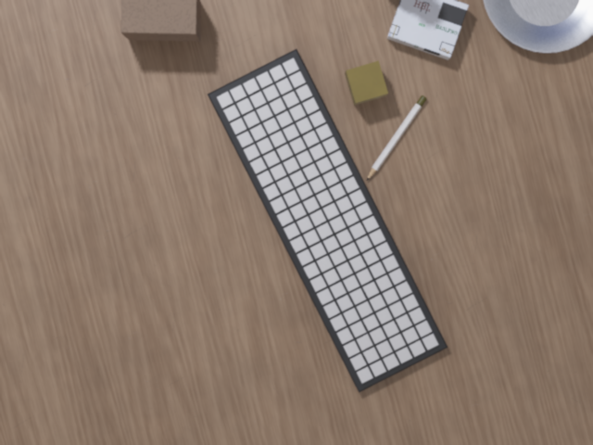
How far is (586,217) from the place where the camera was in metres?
1.697

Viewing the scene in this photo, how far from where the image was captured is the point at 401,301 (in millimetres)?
1685

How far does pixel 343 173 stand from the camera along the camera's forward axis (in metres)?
1.678

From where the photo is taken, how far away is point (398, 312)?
168.2 centimetres

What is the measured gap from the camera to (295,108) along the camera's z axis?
167.7 cm

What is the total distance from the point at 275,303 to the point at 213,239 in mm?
116

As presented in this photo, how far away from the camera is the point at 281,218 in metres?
1.680

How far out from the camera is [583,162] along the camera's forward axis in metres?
1.695

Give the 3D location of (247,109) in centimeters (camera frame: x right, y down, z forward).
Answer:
(-6.3, -14.5, 167.7)

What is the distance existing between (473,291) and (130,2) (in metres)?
0.576

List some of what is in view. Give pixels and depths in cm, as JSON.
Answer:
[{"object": "box", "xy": [428, 25], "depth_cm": 166.4}, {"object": "pencil", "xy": [397, 135], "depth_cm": 168.6}]

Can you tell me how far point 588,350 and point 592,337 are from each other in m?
0.018

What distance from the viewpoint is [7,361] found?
1.700m

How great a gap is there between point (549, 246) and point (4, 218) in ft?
2.340

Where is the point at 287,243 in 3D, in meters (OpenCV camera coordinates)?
(-0.011, 0.027, 1.683)
